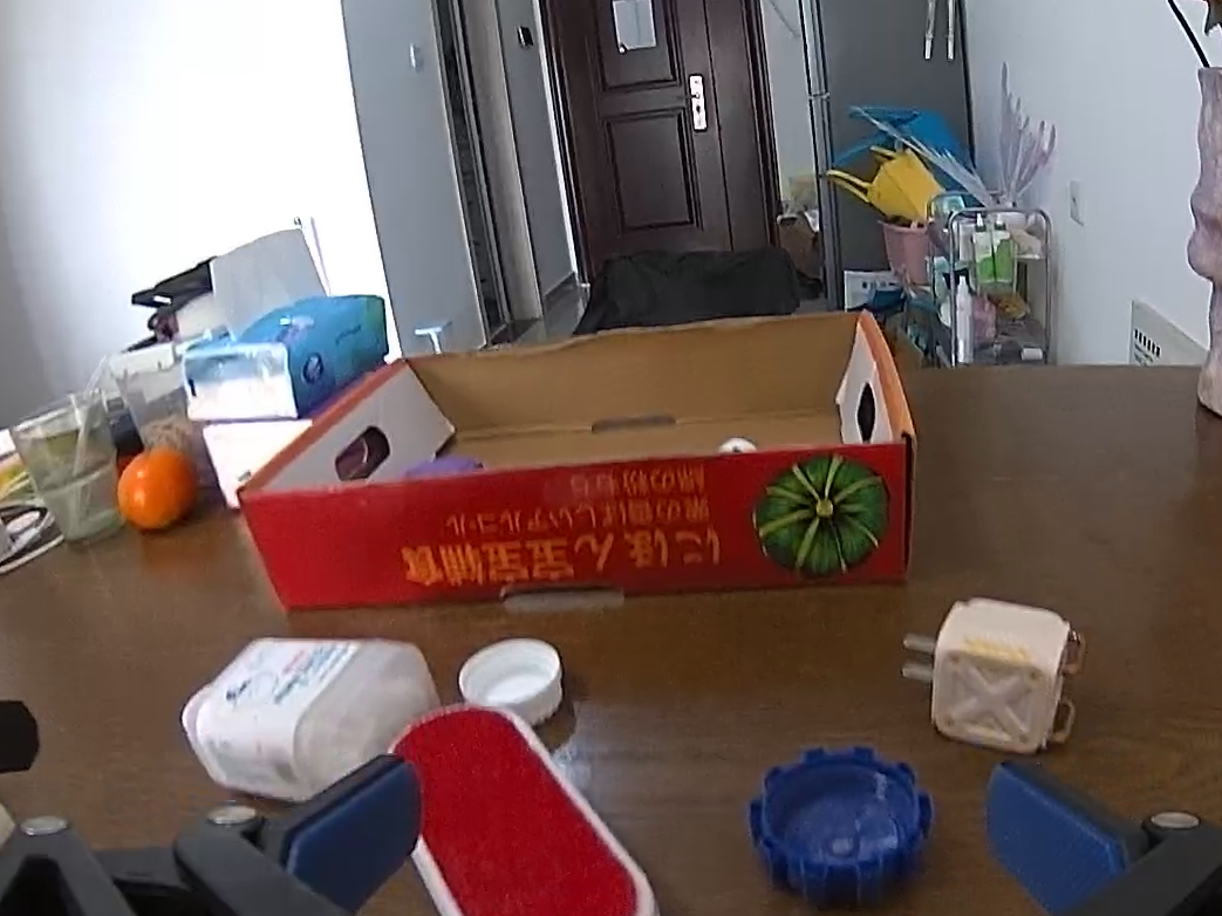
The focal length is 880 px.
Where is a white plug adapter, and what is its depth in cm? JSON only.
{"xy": [998, 692], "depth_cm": 28.0}
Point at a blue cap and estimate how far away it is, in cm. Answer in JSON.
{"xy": [840, 821], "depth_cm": 26.4}
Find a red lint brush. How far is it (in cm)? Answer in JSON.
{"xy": [524, 868], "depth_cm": 23.1}
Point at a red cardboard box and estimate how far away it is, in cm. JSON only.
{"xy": [588, 534], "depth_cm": 38.9}
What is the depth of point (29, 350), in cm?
287.6
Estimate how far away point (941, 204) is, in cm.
215.3
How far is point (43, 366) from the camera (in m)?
2.911
